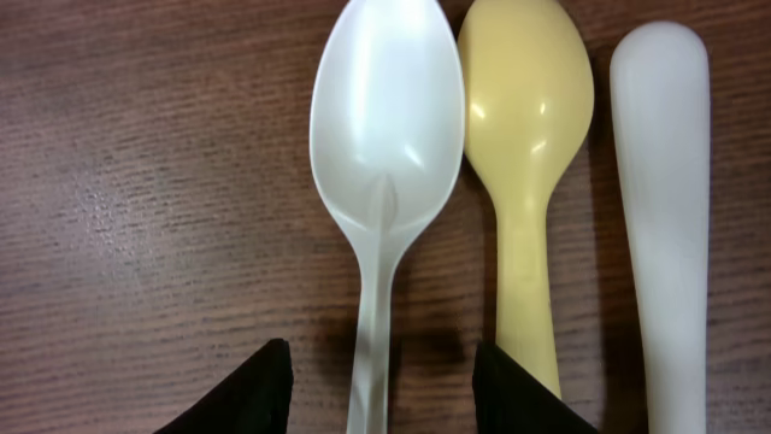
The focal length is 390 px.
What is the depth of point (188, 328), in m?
0.108
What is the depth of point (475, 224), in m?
0.103
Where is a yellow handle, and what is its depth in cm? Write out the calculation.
Pixel: (523, 327)
Endpoints: (496, 307), (550, 303)
Size in pixels = sqrt((550 - 496)^2 + (307 - 303)^2) = 54 px
Physical size: about 1.3 cm
Depth = focal length * physical size / size in pixels = 390 * 1.3 / 54 = 9.4 cm
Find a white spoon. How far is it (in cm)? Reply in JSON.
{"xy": [659, 65], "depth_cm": 9.1}
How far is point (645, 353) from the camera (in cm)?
9.5
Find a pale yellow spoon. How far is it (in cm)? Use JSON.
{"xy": [523, 52], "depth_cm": 9.0}
